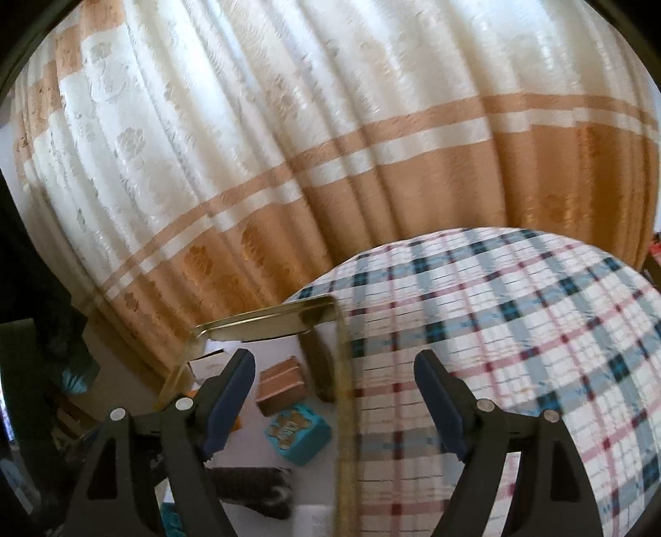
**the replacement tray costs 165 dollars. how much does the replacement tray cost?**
165 dollars

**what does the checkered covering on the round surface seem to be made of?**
some kind of woven fabric

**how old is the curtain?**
can't tell from the photo

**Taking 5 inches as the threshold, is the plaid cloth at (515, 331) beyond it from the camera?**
Yes.

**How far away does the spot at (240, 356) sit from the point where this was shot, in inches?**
4.0 inches.

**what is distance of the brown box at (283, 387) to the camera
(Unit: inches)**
7.3 inches.

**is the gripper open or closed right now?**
it's open, with a wide gap between the two fingers.

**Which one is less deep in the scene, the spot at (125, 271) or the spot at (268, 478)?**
The spot at (268, 478).

